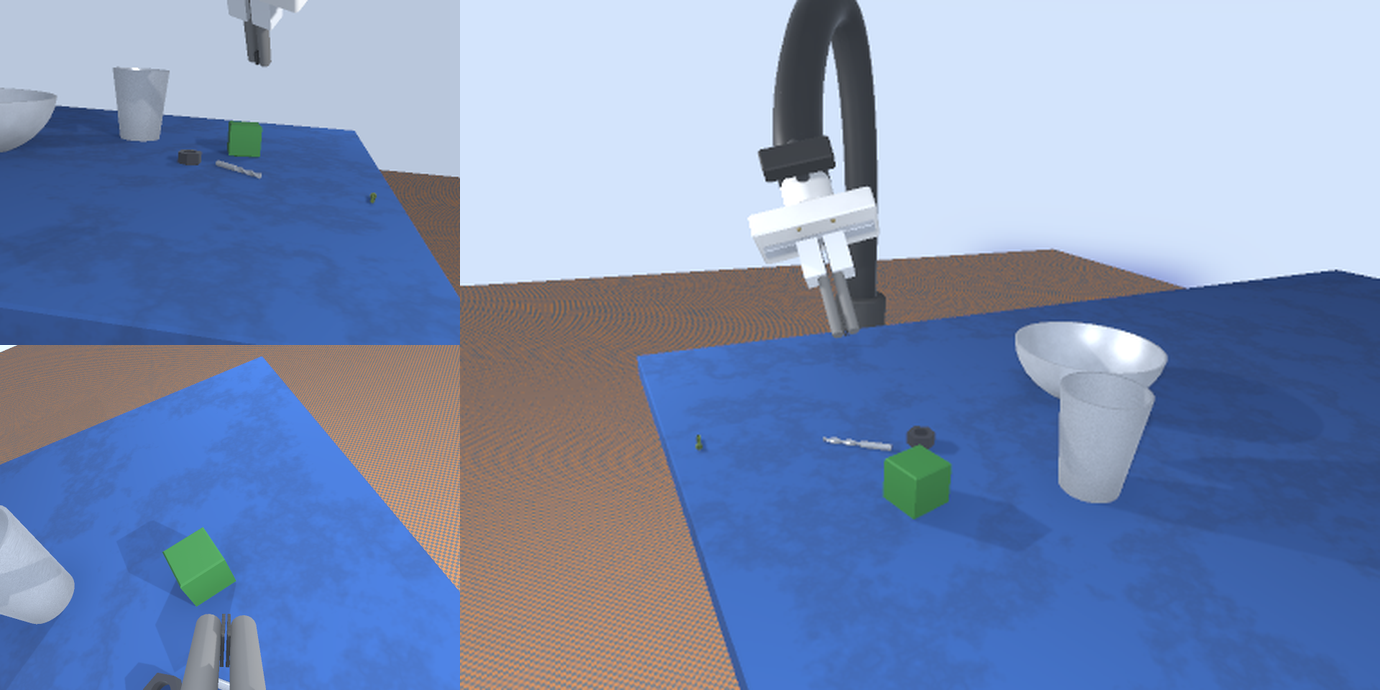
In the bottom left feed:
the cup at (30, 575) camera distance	0.282 meters
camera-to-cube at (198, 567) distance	0.269 meters
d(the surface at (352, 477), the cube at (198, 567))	0.181 meters
